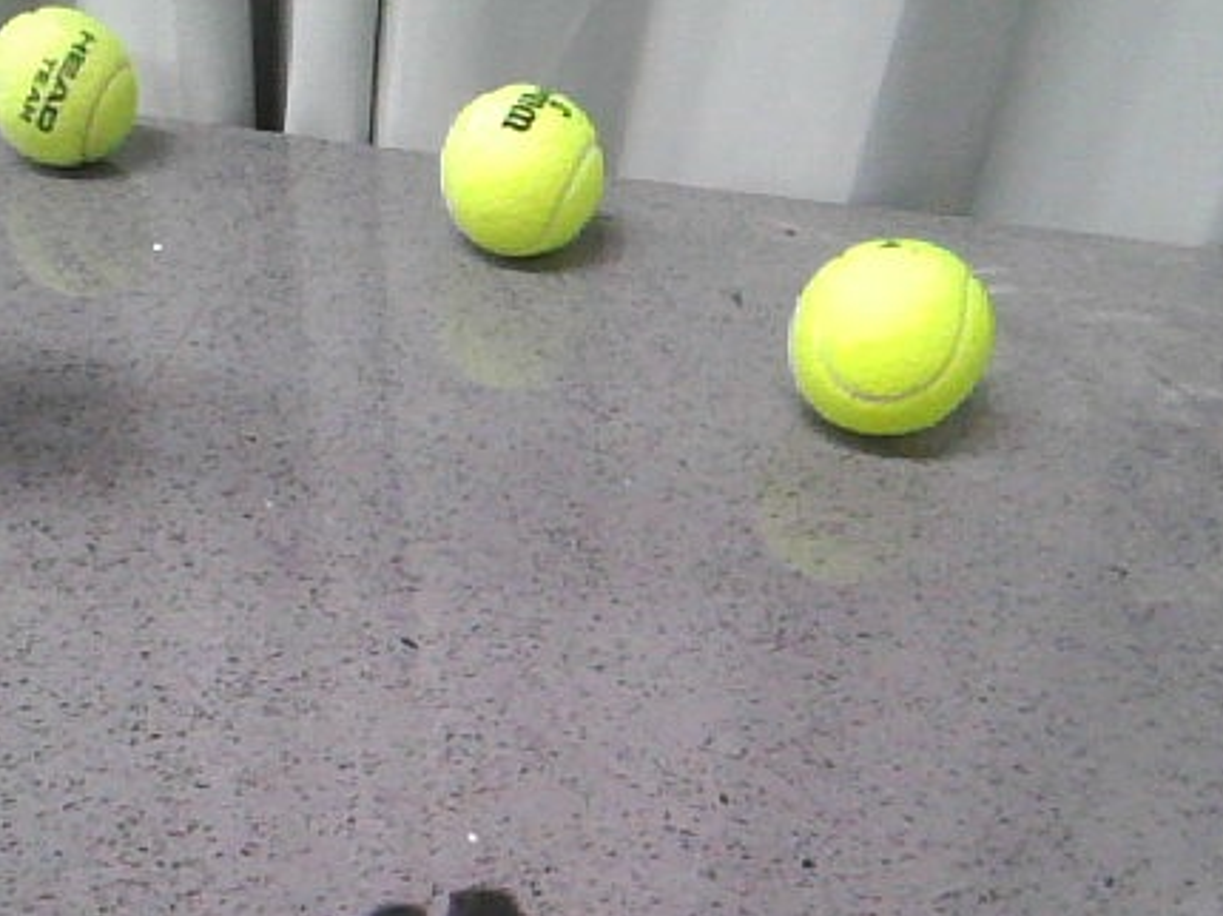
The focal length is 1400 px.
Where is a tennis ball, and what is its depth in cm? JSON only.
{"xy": [894, 320], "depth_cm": 46.6}
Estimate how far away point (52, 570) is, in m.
0.418
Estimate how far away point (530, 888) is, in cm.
33.4
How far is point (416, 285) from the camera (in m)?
0.576
